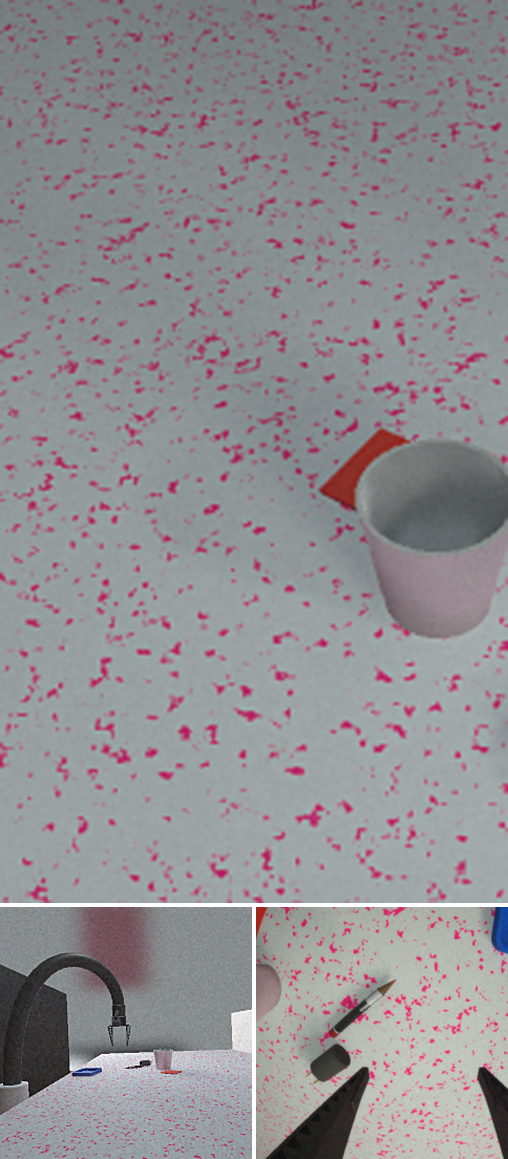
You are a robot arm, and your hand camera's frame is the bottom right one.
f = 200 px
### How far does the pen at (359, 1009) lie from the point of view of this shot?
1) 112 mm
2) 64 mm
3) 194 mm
3

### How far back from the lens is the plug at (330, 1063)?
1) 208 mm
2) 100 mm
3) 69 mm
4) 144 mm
1

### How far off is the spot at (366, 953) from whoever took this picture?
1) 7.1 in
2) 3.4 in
1

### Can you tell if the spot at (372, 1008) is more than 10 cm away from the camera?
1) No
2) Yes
2

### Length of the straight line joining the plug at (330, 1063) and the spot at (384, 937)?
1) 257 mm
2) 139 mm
2

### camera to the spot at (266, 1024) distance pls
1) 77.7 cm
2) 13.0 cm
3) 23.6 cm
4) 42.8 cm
3

